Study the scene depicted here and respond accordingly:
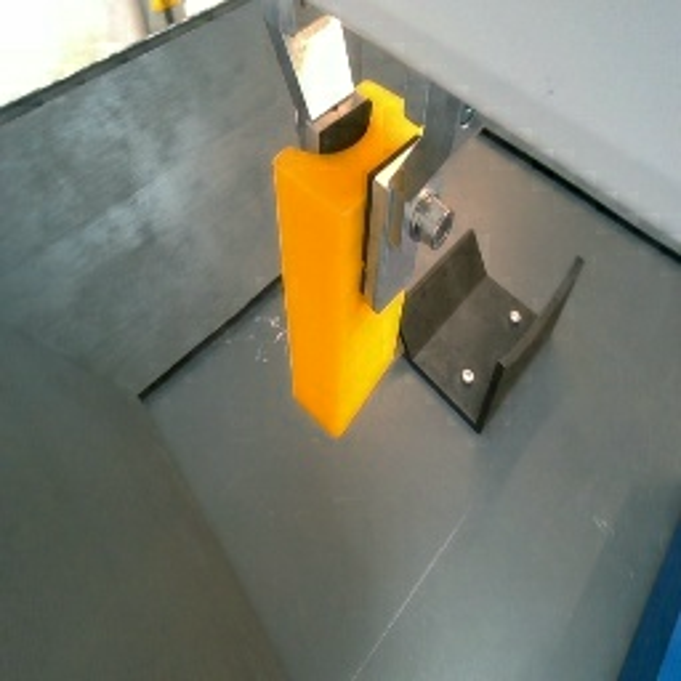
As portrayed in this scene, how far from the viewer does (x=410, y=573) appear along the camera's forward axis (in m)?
0.306

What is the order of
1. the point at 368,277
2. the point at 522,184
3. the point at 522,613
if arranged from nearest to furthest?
the point at 368,277 → the point at 522,613 → the point at 522,184

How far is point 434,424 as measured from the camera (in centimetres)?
36.2

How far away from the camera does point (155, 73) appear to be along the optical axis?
38.7cm

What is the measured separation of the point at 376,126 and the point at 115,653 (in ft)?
0.759

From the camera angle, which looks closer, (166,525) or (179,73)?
(166,525)

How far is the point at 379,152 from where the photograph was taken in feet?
0.440

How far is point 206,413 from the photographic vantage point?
37.3 centimetres

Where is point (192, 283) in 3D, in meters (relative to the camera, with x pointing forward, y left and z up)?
(0.396, 0.133, 0.043)

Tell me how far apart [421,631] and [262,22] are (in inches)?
17.78

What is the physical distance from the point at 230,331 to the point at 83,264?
0.134 meters

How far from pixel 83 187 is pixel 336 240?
1.069 feet

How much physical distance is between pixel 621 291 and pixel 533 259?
88mm

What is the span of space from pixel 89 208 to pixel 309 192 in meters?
0.315

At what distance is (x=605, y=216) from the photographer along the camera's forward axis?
1.570 ft

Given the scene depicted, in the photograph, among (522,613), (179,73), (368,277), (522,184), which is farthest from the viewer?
(522,184)

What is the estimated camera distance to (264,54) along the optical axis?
436mm

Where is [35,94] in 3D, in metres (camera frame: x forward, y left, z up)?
(0.351, 0.253, 0.159)

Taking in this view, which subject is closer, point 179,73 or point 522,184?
point 179,73

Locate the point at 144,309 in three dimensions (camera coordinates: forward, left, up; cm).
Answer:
(37.7, 17.1, 2.3)

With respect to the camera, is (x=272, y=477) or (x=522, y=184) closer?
(x=272, y=477)

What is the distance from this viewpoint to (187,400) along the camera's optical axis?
1.248 ft

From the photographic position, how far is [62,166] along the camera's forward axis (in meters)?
0.352
